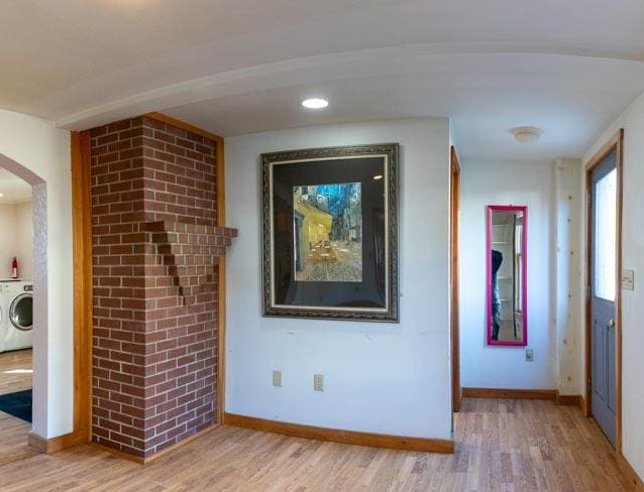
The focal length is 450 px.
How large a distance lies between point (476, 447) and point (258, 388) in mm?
1503

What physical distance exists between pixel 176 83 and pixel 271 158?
3.20 ft

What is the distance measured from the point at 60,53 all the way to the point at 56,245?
1340mm

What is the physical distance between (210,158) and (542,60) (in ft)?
7.18

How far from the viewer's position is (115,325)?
2.85 m

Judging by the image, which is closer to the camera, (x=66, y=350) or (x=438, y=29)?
(x=438, y=29)

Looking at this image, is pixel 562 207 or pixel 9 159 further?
pixel 562 207

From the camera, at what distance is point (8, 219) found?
691 cm

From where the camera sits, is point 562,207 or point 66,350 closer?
point 66,350

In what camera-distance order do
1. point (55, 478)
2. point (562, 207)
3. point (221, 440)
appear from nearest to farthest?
point (55, 478)
point (221, 440)
point (562, 207)

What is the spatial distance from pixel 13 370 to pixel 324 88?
15.5ft

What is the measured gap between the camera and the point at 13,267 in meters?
6.86

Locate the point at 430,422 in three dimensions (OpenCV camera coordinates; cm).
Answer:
(67, 110, 281)

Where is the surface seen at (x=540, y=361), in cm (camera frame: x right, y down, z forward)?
(190, 100, 393)

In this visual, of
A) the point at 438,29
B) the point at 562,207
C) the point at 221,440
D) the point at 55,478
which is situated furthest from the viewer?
the point at 562,207

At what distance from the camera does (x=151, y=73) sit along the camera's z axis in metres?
2.17

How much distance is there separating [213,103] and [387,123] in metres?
1.09

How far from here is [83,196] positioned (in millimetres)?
2987

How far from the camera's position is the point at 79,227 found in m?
2.98

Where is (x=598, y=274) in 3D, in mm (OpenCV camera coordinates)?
(2052, 214, 3361)

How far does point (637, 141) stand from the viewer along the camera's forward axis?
243 centimetres

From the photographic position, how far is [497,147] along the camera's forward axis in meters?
3.52

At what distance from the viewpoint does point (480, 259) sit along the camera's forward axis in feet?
13.2
